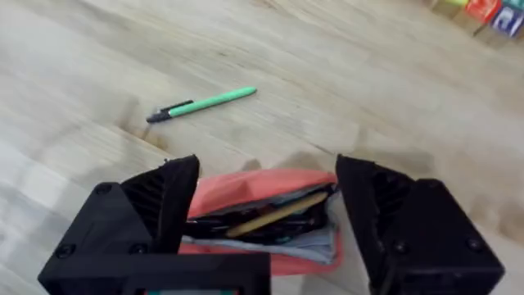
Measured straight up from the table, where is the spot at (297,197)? It's 1.8 in up.
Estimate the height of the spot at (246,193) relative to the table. It's 3.0 in up.
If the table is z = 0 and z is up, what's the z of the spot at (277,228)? Its height is 1.5 in.
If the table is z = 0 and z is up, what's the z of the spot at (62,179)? It's 0.0 in up.
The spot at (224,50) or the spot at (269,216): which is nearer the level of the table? The spot at (224,50) is lower.
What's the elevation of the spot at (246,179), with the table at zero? It's 2.8 in up.
